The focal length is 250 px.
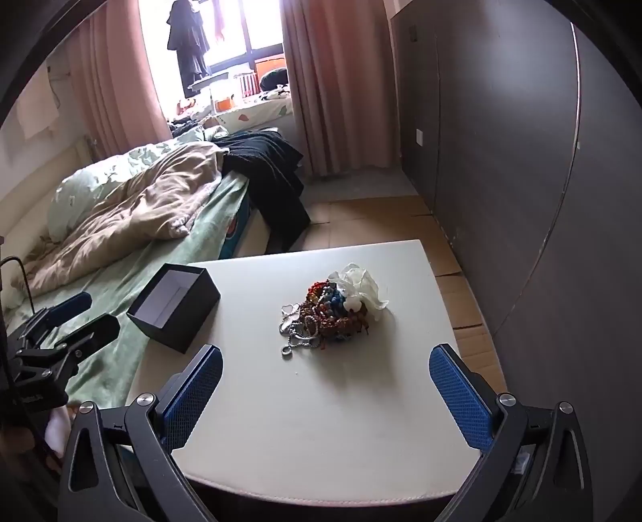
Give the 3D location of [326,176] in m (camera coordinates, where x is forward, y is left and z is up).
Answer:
(1.685, -0.010, 0.721)

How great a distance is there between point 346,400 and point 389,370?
0.182ft

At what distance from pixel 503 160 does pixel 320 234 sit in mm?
886

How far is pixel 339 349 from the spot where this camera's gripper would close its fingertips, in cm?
15.2

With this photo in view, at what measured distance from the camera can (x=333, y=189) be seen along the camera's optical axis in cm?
154.5

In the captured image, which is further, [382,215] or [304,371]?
[382,215]

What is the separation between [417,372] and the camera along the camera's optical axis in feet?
0.77

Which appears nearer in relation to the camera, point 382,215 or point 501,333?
point 501,333

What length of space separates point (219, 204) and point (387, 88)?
4.240 ft

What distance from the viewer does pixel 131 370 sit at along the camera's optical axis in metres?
0.27

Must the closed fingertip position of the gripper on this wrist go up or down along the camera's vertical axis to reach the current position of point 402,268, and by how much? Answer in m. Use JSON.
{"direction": "up", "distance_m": 0.048}

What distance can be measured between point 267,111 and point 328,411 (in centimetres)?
178.4

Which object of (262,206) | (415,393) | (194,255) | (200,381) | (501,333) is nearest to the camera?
(200,381)

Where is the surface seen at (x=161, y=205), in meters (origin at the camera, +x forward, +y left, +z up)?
(0.565, 0.462, 0.200)

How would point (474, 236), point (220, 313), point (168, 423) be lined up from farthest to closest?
1. point (474, 236)
2. point (220, 313)
3. point (168, 423)

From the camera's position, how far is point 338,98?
4.141 feet

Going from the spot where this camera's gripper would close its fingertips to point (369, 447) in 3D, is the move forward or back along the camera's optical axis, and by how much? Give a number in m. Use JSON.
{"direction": "forward", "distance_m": 0.059}

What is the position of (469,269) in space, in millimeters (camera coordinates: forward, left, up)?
(834, -553, 26)

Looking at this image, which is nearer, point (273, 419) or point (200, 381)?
point (200, 381)

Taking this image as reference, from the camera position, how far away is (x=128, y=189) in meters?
0.80

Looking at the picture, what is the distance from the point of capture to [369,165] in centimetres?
164.3

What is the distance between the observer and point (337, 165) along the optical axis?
157.4 centimetres

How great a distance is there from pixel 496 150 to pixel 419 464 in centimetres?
75.9

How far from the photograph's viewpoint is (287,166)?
1.17 meters

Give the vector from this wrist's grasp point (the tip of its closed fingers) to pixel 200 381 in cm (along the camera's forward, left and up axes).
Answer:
(-4.7, 5.1, -0.5)

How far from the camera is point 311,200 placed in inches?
57.84

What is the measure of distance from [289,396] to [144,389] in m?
0.22
